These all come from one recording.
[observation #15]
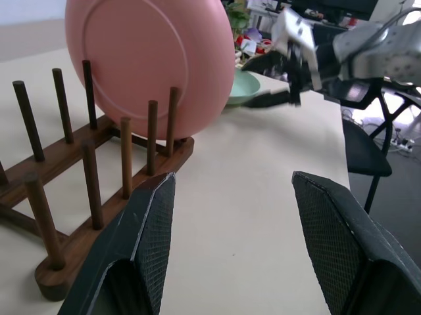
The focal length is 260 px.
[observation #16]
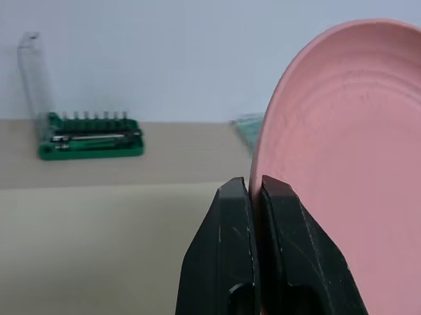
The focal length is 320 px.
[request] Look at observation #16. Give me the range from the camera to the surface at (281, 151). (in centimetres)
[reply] Approx. 12.3 cm.
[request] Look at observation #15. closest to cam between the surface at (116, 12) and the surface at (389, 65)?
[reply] The surface at (116, 12).
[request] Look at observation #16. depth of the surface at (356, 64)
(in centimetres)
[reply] Approx. 15.1 cm.
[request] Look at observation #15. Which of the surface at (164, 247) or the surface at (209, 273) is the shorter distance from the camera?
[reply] The surface at (164, 247).
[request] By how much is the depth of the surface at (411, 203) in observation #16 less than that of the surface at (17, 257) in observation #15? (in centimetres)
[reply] 3.4 cm.
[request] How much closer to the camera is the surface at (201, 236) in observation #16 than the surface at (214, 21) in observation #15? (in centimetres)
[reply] 14.1 cm.
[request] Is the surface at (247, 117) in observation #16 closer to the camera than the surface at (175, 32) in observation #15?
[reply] No.
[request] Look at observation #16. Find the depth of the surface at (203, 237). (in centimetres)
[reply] Approx. 6.9 cm.
